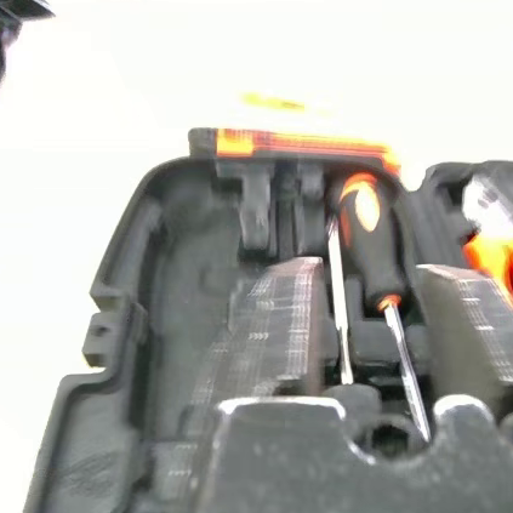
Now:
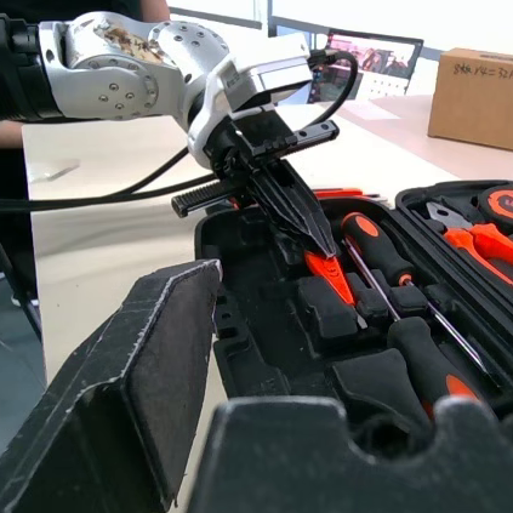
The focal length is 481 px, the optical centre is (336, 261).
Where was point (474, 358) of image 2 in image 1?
hidden
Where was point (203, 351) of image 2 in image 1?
on the gripper
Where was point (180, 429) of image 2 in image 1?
on the gripper
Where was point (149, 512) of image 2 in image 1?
on the gripper
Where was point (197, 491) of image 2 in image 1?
on the gripper
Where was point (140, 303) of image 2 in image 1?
on the gripper
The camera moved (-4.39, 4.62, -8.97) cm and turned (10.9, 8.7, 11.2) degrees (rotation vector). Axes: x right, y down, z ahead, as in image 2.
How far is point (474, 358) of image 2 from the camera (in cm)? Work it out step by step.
Same point in image 1: hidden, so can't triangulate
Estimated depth ≈ 23.3 cm
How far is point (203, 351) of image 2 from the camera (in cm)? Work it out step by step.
Same point in image 1: it moves with the camera, so can't triangulate
Estimated depth ≈ 8.9 cm
